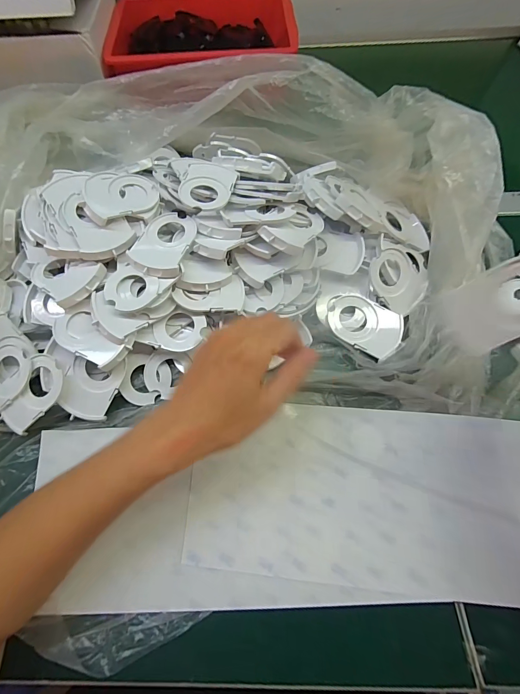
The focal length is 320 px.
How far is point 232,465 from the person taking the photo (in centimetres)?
31.0

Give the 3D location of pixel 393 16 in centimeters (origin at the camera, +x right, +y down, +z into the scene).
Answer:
(33.2, -84.8, 80.7)

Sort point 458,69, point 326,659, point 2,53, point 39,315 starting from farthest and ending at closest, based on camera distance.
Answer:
1. point 458,69
2. point 2,53
3. point 39,315
4. point 326,659

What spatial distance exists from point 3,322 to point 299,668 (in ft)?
1.28

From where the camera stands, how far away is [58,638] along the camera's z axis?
0.24 meters

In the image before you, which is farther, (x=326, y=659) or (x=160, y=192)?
(x=160, y=192)

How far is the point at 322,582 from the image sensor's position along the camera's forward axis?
11.28 inches

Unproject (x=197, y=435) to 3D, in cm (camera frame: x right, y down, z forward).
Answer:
(-4.5, 5.8, 21.9)

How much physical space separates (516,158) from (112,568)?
2.926ft

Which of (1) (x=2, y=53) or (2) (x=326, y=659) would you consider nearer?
(2) (x=326, y=659)

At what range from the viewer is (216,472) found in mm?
308

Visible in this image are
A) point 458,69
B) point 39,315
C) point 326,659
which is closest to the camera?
point 326,659

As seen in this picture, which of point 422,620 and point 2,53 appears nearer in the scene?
point 422,620

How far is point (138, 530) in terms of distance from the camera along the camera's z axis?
283 mm

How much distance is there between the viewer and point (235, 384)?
221mm

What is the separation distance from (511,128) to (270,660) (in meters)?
0.88

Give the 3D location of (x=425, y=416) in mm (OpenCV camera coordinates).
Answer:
(148, 61, 332)

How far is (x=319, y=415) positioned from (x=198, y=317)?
0.507ft

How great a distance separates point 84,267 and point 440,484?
1.290 ft

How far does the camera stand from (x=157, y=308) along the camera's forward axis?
12.22 inches

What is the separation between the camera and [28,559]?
20.0 cm

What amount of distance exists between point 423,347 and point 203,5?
0.68 meters

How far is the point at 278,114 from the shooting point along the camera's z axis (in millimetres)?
366
